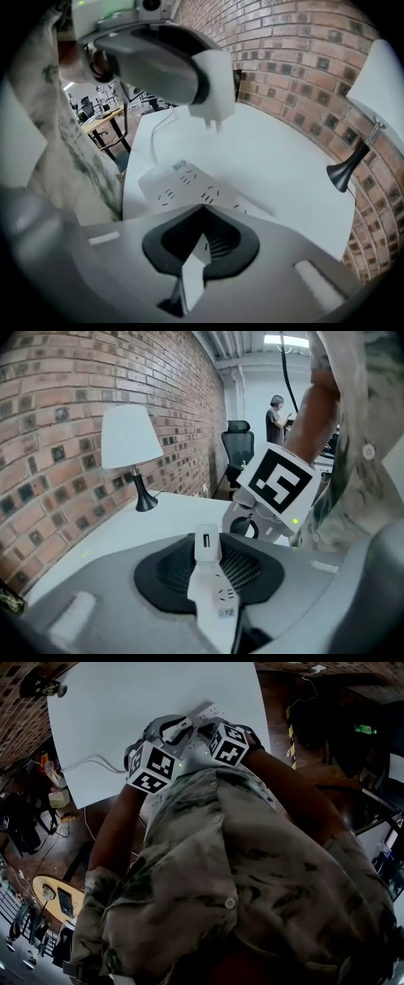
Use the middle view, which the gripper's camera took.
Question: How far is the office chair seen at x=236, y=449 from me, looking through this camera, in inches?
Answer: That's 47.6 in.

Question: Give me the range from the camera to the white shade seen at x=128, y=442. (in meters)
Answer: The camera is 0.227 m from the white shade seen at x=128, y=442.

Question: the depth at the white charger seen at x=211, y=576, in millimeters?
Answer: 181 mm, roughly.

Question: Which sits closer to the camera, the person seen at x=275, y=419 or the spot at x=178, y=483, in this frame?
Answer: Pretty sure it's the spot at x=178, y=483.

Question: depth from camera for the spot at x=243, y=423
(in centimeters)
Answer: Roughly 111.0 cm from the viewpoint.

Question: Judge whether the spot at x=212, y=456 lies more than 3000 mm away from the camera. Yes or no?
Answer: No

